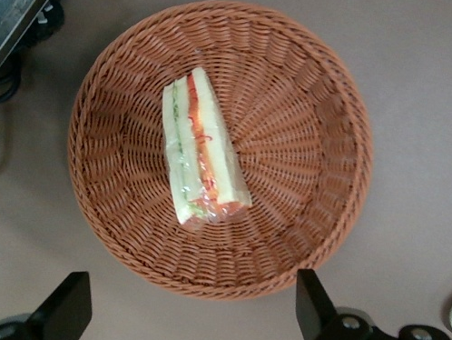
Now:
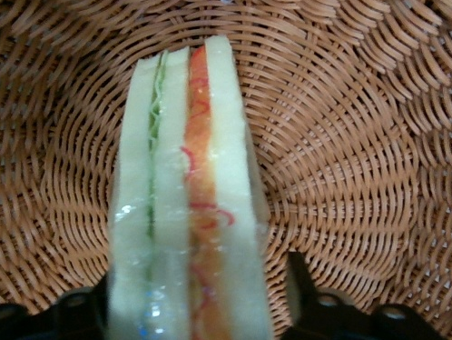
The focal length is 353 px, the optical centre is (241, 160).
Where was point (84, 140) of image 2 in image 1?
[143, 136]
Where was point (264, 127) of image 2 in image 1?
[231, 106]
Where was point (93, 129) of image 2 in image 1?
[146, 129]
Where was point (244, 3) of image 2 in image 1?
[206, 50]
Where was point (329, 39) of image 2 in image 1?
[251, 56]
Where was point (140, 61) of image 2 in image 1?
[165, 87]
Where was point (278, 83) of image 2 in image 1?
[232, 83]
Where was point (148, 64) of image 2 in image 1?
[169, 87]
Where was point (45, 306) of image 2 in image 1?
[140, 232]
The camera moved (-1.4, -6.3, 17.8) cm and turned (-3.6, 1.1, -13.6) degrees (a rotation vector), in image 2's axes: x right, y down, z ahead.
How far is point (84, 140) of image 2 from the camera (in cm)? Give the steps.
Match in image 1: (143, 136)
Lens distortion: small
With the camera's turn undone = (143, 136) rotated by (3.6, -1.1, 13.6) degrees = (146, 90)
Disparity in x = 146 - 84 = 62 px
Pixels from centre = 146 - 241 = -95 px
Depth = (focal length * move right - pixels from centre * move ahead) / disparity = (353 * (-1.4) - (-95) * 17.8) / 62 = (-494.2 - (-1691)) / 62 = 1196.8 / 62 = 19.3 cm
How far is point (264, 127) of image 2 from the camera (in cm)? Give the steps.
Match in image 1: (231, 106)
Lens distortion: small
With the camera's turn undone = (231, 106) rotated by (3.6, -1.1, 13.6) degrees = (240, 82)
Disparity in y = 82 - 127 = -45 px
Pixels from centre = 82 - 160 = -78 px
Depth = (focal length * move down - pixels from centre * move ahead) / disparity = (353 * (-6.3) - (-78) * 17.8) / (-45) = (-2223.9 - (-1388.4)) / (-45) = -835.5 / (-45) = 18.6 cm
